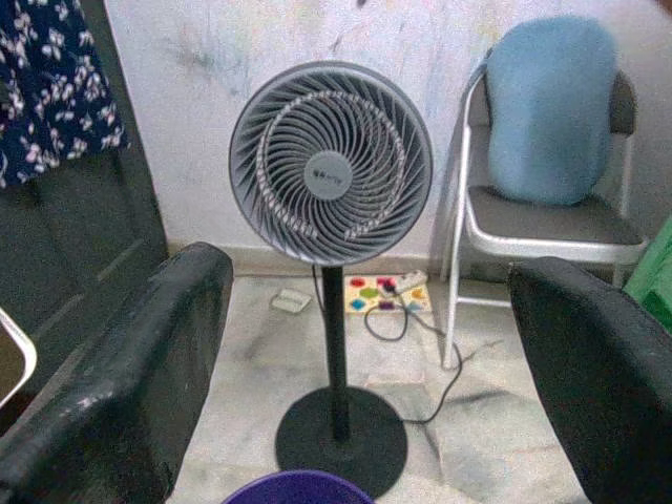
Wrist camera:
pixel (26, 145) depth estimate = 90 cm
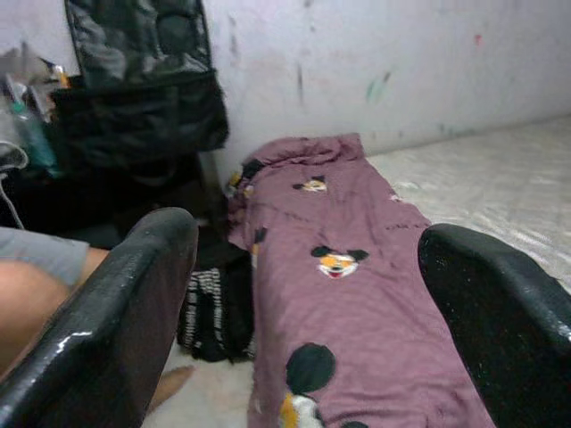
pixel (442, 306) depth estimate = 9 cm
